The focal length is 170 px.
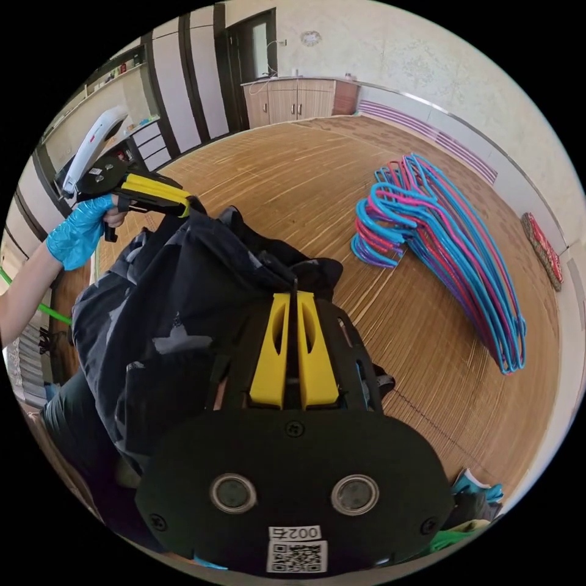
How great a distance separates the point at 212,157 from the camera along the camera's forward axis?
1.392ft

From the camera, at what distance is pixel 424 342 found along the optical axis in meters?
0.186

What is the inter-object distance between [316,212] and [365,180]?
0.200 metres

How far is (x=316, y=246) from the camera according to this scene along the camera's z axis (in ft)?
0.796

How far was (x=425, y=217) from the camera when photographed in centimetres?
17.4

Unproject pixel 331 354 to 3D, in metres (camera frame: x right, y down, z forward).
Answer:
(0.017, 0.027, 0.075)

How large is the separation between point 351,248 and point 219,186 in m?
0.325

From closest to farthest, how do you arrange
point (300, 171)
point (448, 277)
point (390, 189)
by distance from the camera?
point (390, 189) < point (448, 277) < point (300, 171)

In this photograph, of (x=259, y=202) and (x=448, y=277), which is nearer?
(x=448, y=277)

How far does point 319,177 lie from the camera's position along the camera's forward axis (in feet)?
1.088

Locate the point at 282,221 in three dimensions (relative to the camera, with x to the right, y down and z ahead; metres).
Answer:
(-0.020, -0.122, 0.264)

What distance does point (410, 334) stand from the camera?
0.623ft

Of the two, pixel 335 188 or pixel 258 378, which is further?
pixel 335 188

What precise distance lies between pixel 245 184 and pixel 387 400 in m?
0.456

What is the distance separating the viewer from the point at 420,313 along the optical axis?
202mm

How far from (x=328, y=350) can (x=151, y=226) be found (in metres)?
0.426

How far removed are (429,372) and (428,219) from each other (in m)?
0.200

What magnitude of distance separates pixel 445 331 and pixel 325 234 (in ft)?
0.782

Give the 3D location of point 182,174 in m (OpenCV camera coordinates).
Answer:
(-0.345, -0.374, 0.379)

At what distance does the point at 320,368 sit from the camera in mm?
69

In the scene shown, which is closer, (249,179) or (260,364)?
(260,364)

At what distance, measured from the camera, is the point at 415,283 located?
0.726 feet

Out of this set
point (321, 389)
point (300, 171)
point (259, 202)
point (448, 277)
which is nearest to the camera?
point (321, 389)
